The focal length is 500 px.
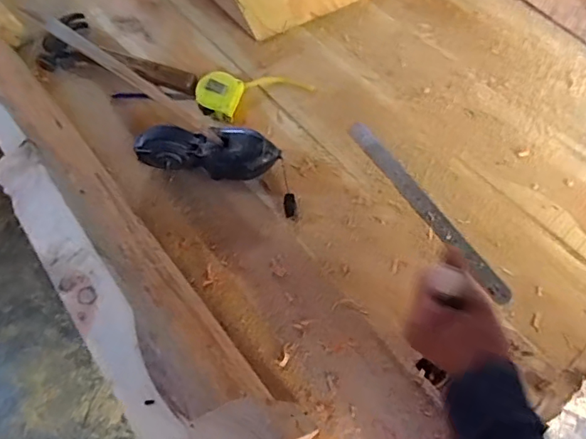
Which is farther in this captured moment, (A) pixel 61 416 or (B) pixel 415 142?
(A) pixel 61 416

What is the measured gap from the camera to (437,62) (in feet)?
2.702

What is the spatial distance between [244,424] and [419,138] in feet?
1.699

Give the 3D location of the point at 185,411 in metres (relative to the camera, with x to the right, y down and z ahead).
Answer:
(-0.084, 0.151, 0.392)

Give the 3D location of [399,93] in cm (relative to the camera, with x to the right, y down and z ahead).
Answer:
(16.9, -20.0, 79.9)

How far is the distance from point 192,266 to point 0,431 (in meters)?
1.138

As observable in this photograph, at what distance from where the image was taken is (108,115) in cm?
78.3

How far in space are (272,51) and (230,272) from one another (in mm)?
388

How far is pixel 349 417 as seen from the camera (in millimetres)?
595

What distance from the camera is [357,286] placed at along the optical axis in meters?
0.662

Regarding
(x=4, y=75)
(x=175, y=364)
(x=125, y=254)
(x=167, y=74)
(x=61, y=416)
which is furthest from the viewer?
(x=61, y=416)

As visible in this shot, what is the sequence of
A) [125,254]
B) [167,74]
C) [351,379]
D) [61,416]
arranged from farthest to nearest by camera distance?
[61,416], [167,74], [351,379], [125,254]

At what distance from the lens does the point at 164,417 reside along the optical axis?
0.388 meters

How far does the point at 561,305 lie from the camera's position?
0.660m

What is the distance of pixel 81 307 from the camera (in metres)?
0.442

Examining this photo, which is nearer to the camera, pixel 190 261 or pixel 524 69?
pixel 190 261

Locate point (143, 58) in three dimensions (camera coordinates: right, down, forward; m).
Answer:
(-0.247, -0.267, 0.831)

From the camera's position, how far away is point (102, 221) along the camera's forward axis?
22.39 inches

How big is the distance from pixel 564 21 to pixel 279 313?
0.680 metres

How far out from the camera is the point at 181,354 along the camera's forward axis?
0.460 metres

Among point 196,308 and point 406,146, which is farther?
point 406,146

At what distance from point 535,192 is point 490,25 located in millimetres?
322

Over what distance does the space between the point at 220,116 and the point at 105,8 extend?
0.333 meters
